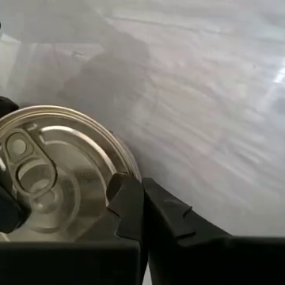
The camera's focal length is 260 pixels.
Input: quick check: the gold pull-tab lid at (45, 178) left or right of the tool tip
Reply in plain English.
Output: With the gripper as reference, the gold pull-tab lid at (45, 178) sits to the left.
